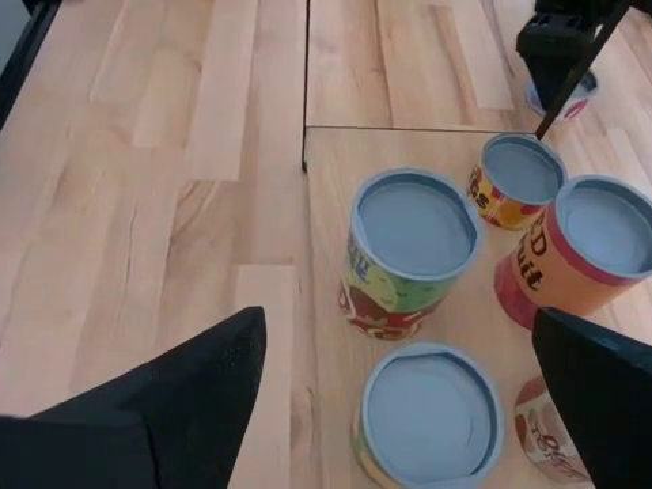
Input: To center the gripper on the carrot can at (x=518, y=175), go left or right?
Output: right
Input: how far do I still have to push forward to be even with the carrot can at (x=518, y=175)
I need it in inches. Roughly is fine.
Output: approx. 8 in
